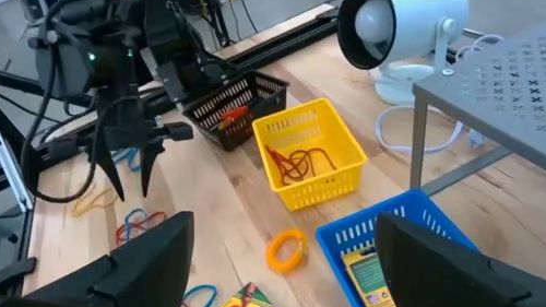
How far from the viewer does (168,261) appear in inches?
3.16

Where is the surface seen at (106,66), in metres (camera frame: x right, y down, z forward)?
(-0.190, -0.099, 0.395)

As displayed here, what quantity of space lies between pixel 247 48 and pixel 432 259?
2.693ft

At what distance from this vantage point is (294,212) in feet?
1.47

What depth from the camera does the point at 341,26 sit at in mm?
528

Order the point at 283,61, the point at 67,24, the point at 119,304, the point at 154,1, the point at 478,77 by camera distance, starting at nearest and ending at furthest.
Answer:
the point at 119,304
the point at 478,77
the point at 67,24
the point at 154,1
the point at 283,61

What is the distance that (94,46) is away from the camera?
1.248 feet

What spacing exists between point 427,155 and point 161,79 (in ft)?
1.96

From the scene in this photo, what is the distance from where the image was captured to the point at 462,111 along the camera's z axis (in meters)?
0.29

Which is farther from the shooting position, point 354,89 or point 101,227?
point 354,89

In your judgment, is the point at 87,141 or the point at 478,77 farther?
the point at 87,141

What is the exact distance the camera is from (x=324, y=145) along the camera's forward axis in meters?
0.53

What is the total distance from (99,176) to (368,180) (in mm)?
460

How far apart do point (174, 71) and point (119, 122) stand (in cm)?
33.1

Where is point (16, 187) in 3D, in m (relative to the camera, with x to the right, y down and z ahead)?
(-0.455, 0.060, 0.596)

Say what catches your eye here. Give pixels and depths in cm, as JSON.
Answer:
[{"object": "yellow tray", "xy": [315, 154], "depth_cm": 51.7}, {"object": "blue tray", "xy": [408, 207], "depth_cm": 35.9}]

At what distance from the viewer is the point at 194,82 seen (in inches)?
28.34

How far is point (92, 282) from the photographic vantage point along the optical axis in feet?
0.20
